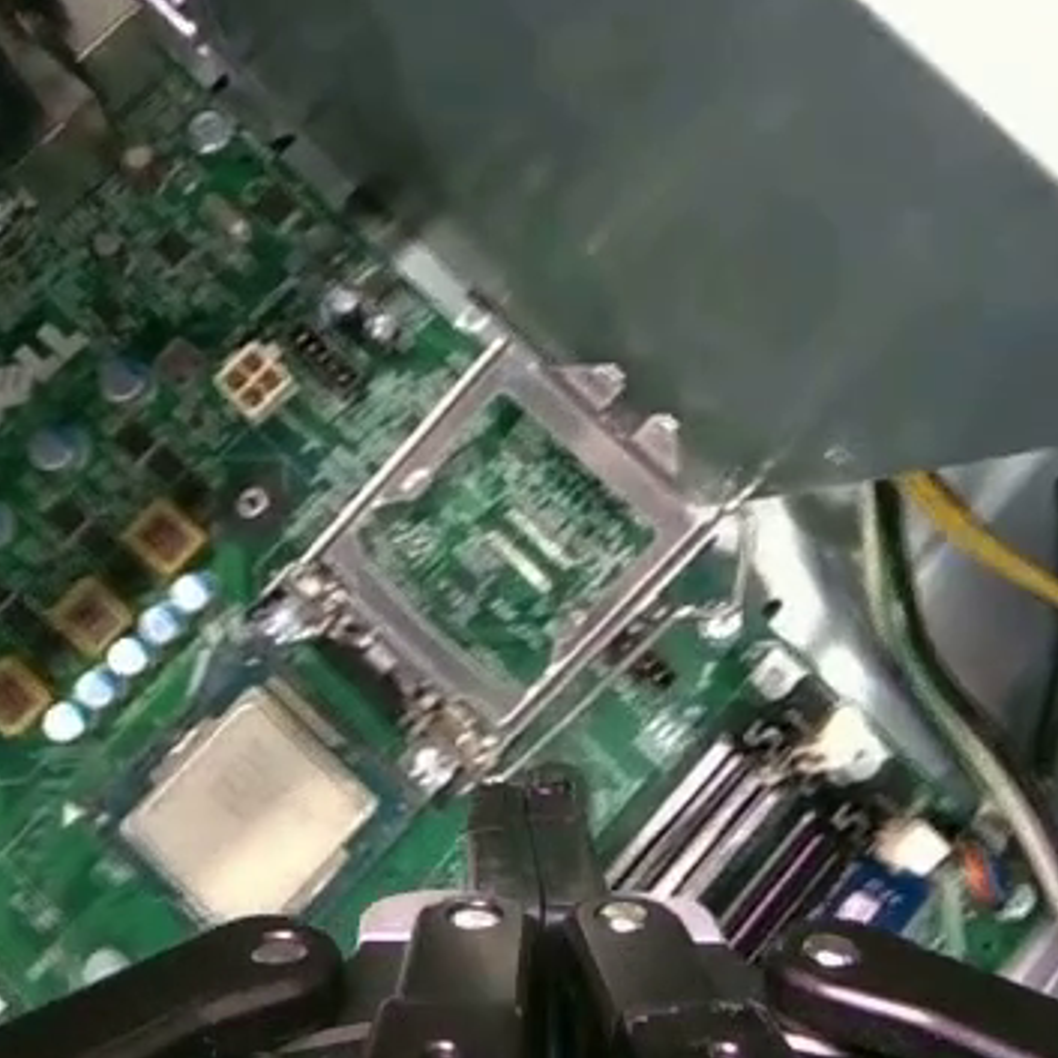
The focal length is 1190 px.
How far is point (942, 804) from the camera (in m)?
0.215
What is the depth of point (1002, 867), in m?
0.208
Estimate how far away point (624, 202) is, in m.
0.147
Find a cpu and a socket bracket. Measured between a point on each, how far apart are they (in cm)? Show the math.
Cpu: pixel (250, 795), depth ≈ 20.1 cm
Socket bracket: pixel (502, 534), depth ≈ 21.9 cm
Offset across the image ≈ 6.0 cm
Depth offset = 21.9 - 20.1 = 1.8 cm
Straight-line distance = sqrt(offset across the image^2 + depth offset^2) = sqrt(6.0^2 + 1.8^2) = 6.3 cm
